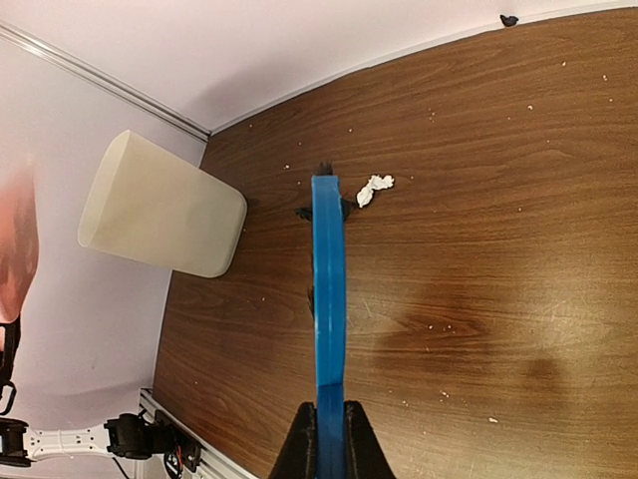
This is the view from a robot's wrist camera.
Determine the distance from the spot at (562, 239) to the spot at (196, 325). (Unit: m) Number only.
0.64
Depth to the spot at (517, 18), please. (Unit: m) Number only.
0.38
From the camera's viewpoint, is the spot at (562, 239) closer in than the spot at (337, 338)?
No.
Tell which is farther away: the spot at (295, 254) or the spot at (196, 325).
spot at (196, 325)
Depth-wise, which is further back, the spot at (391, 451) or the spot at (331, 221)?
spot at (391, 451)
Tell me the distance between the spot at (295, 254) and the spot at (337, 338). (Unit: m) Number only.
0.44
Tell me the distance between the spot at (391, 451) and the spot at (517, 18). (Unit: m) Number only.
0.62
